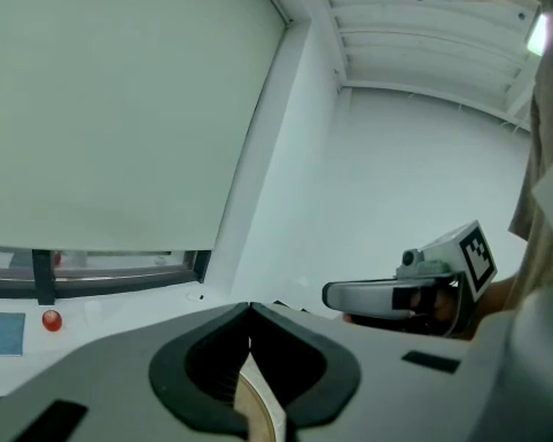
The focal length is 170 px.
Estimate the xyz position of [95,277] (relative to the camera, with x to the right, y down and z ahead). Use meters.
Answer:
(-0.891, 0.290, 0.569)

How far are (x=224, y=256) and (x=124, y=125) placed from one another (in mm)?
857

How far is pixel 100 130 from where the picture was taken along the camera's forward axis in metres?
0.37

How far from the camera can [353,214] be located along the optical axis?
1.71 m

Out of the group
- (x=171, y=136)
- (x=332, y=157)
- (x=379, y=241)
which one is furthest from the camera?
(x=332, y=157)

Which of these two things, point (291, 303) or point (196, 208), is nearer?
point (196, 208)

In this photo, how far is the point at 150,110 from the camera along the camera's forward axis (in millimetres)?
501

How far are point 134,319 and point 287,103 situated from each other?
1.40 metres

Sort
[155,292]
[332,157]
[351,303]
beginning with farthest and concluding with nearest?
[332,157], [155,292], [351,303]

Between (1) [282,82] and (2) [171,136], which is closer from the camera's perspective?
(2) [171,136]

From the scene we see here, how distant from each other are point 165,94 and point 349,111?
6.301 feet

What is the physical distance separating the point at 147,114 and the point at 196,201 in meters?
0.47

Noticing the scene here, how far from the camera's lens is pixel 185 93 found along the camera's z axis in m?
0.60

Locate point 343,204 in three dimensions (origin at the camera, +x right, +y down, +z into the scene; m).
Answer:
(0.686, -0.162, 1.749)

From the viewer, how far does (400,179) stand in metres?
1.55

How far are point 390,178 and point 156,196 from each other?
1.93 metres

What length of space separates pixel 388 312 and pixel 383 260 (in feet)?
5.74

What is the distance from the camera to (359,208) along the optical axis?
1.69 m

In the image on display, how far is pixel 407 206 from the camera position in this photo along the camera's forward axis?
1516 mm

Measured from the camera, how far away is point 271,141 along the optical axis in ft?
3.17

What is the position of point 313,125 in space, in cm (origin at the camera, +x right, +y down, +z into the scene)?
(32.7, -79.1, 135.5)

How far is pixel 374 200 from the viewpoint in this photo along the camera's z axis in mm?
1641

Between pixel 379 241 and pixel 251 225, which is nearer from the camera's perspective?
pixel 251 225
